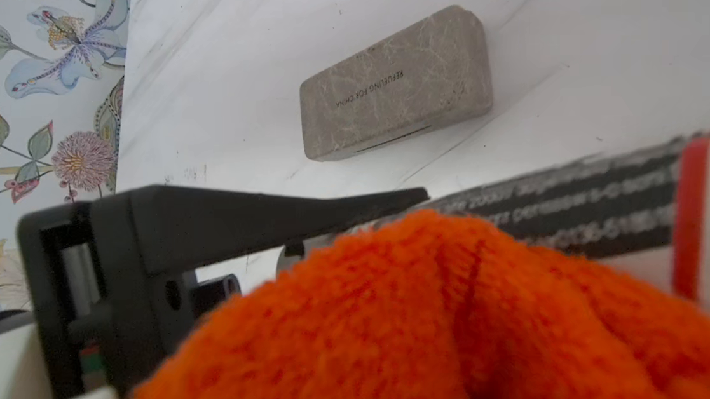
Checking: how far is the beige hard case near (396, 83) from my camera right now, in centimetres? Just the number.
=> 30.0
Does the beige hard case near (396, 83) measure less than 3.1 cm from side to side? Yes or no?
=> No
